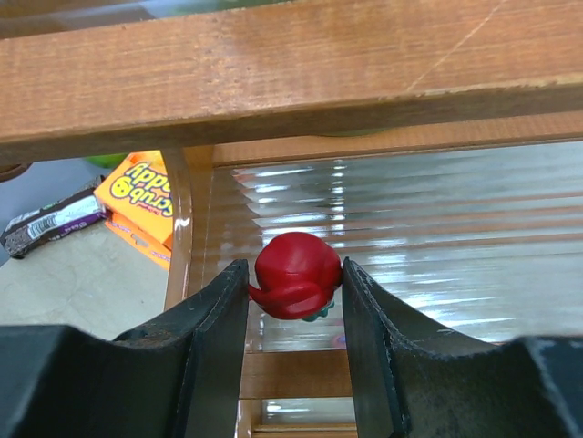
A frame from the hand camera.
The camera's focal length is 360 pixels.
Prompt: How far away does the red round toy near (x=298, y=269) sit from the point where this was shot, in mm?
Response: 130 mm

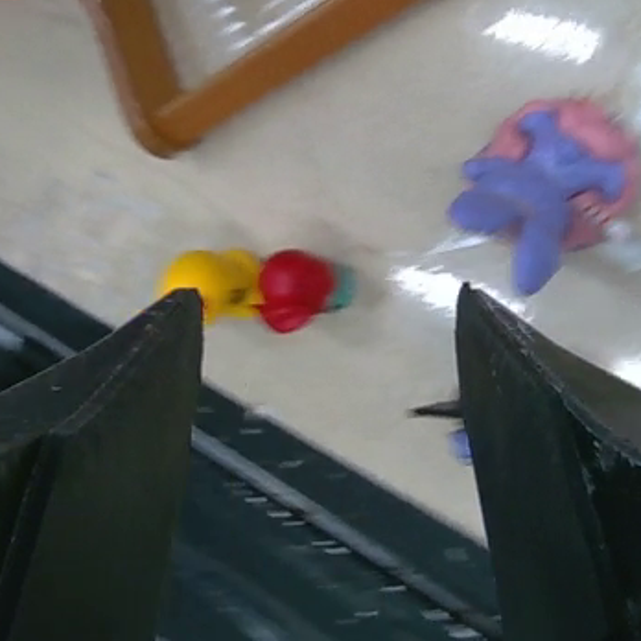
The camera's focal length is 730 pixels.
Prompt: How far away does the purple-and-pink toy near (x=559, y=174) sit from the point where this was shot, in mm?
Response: 262 mm

